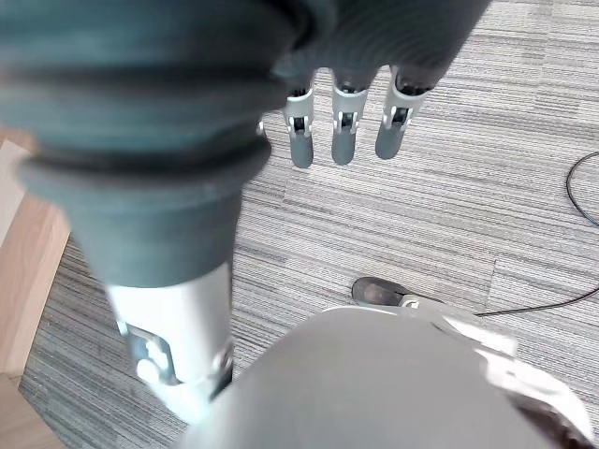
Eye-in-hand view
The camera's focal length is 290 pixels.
Please compare the point at x=579, y=174 and the point at x=350, y=391 and say which is nearer to the camera.
=> The point at x=350, y=391
What is the depth value of the point at x=346, y=108 (centimetres)?
=> 15.2 centimeters
What's the distance from my viewpoint to the point at x=449, y=287 (centimetres)?
=> 54.1 centimeters
Which is nearer to the camera, would you say: the point at x=15, y=289 or the point at x=387, y=415?
=> The point at x=387, y=415
How far does the point at x=419, y=296 lie from the point of view of this shot (centimetres)?
=> 55.7 centimeters
How far is the point at x=419, y=296 to the point at x=387, y=415 (centimetres)?
=> 50.7 centimeters
